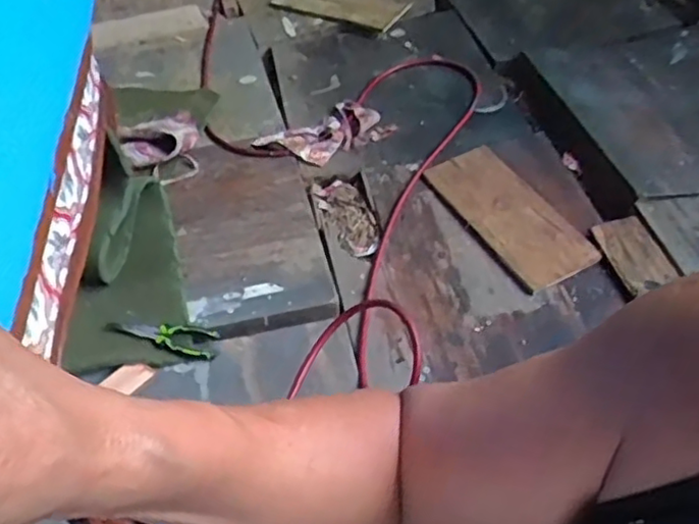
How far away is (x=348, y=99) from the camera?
1.736 meters

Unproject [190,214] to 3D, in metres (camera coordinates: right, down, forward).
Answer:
(-0.342, -0.101, 1.439)

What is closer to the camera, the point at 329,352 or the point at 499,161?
the point at 329,352

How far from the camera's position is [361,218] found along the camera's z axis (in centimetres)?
148.8

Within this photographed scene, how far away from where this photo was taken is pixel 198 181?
1518 mm

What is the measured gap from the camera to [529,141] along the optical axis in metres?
1.594

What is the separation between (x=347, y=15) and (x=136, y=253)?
1.096 meters

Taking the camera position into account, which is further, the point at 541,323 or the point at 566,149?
the point at 566,149

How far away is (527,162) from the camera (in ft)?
5.079

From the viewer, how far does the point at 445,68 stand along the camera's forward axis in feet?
5.924

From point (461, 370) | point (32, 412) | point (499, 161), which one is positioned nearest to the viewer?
point (32, 412)

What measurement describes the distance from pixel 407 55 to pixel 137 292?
107.6 cm

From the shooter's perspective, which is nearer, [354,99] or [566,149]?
[566,149]

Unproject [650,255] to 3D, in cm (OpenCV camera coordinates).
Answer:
(58.3, -1.3, 130.2)

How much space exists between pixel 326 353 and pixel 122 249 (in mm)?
443

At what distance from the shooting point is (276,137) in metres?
1.610

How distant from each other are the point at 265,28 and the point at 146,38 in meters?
0.345

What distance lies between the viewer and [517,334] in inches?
49.35

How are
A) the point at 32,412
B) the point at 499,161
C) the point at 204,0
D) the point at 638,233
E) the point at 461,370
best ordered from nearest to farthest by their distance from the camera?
1. the point at 32,412
2. the point at 461,370
3. the point at 638,233
4. the point at 499,161
5. the point at 204,0

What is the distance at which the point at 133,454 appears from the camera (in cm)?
21.0

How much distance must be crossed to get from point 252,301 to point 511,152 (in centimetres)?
71.0

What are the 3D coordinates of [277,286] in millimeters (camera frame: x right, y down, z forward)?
(-139, 48, 1298)

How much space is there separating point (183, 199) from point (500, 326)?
728 mm
